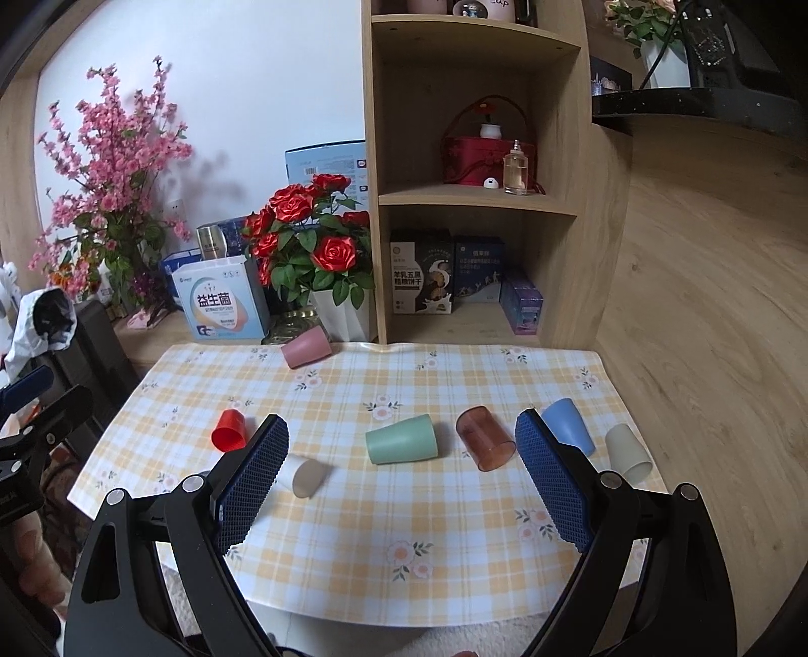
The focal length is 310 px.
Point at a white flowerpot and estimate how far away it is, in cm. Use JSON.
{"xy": [346, 325], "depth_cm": 72.3}
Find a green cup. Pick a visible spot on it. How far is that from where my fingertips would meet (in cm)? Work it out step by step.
Where the fingertips would meet: at (401, 422), depth: about 12.9 cm
Green cup: at (405, 441), depth: about 45.2 cm
Ahead = object depth - fingertip depth = 45.2 - 12.9 = 32.3 cm
Right of the fingertips: about 0.9 cm
Down from the fingertips: about 12.1 cm
Distance = sqrt(ahead^2 + right^2 + down^2) = sqrt(32.3^2 + 0.9^2 + 12.1^2) = 34.5 cm
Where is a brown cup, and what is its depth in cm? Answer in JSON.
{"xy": [486, 441], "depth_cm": 43.7}
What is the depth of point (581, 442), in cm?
42.6
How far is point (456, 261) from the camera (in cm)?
89.4
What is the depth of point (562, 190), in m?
0.581
